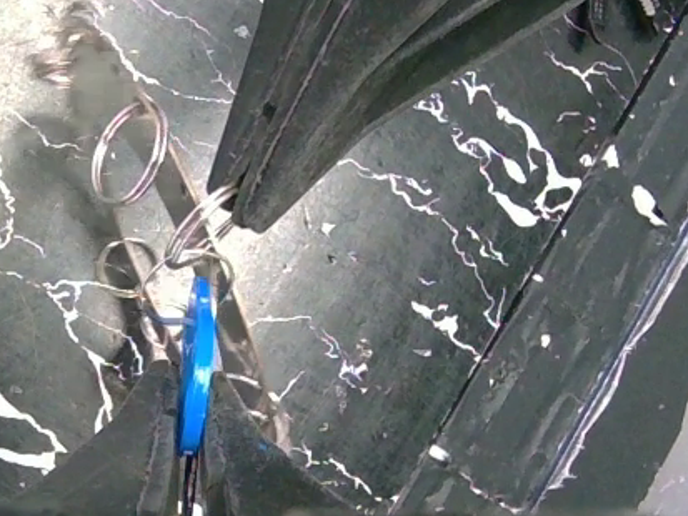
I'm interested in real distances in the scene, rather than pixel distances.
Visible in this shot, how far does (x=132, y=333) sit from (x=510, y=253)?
180 millimetres

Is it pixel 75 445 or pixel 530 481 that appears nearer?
pixel 75 445

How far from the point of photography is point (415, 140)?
0.331 meters

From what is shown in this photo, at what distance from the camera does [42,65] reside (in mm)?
255

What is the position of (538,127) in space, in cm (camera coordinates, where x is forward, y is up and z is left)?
(36.3, 6.0, -8.8)

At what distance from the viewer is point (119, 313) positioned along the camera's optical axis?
266 millimetres

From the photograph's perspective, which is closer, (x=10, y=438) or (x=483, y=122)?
(x=10, y=438)

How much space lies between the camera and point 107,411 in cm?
26.3

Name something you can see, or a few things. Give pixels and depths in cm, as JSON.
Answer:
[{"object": "key", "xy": [195, 367], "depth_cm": 11.3}]

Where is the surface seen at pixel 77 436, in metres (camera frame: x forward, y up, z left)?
(0.257, -0.068, 0.100)

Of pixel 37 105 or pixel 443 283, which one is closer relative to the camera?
pixel 37 105

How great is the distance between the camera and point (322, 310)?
30.8 centimetres

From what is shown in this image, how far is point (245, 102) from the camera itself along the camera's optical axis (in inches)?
4.74

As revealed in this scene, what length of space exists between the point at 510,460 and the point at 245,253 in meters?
0.164

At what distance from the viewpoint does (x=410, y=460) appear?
326 millimetres

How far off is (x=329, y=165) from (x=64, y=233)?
0.156 m

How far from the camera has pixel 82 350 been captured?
25.9 cm

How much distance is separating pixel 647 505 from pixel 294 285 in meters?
0.224
